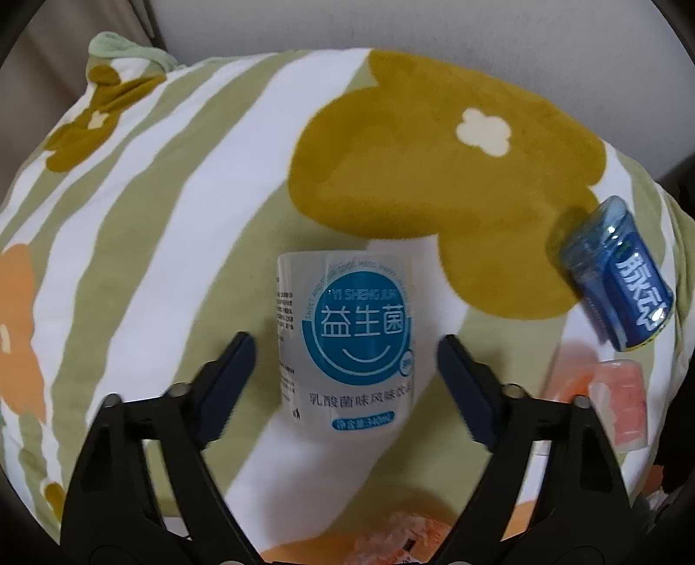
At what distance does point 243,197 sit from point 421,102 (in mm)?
145

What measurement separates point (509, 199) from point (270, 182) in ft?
0.494

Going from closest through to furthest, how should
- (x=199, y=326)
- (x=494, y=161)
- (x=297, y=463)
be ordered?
1. (x=297, y=463)
2. (x=199, y=326)
3. (x=494, y=161)

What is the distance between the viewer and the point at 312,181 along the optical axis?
0.151 metres

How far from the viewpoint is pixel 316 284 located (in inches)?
3.50

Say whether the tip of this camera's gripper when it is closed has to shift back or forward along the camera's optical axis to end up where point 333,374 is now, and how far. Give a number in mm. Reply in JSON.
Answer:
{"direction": "back", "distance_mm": 43}

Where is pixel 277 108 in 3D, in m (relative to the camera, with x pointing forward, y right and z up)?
(0.168, -0.053, 0.123)

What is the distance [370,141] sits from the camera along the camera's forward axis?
158 millimetres

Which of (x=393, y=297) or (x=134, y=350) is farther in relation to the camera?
(x=134, y=350)

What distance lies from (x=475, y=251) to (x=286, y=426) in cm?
13.6

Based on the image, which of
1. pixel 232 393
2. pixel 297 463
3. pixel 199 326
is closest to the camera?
pixel 232 393

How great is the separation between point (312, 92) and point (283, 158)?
0.068 metres

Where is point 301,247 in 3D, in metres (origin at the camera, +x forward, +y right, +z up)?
(0.139, -0.024, 0.013)

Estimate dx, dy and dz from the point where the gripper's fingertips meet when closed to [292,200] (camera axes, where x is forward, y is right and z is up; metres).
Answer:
(0.017, -0.031, 0.076)

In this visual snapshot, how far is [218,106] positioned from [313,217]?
0.150 metres

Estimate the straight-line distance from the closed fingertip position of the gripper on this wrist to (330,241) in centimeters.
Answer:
5.3

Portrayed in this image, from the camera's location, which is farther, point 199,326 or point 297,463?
point 199,326

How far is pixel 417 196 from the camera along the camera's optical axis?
0.479ft

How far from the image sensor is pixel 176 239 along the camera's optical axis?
14.4cm

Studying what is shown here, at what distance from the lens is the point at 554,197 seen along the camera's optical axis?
142 mm

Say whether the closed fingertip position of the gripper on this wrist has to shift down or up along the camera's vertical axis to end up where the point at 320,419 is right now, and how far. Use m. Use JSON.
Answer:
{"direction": "down", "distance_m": 0.019}

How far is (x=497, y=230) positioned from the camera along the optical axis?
13.9cm

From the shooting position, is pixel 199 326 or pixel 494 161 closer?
pixel 199 326

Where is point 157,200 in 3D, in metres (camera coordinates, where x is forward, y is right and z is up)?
(0.152, -0.137, 0.052)

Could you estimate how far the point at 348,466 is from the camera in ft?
0.348

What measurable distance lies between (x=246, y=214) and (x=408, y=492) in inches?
6.98

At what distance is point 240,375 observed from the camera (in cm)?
9.4
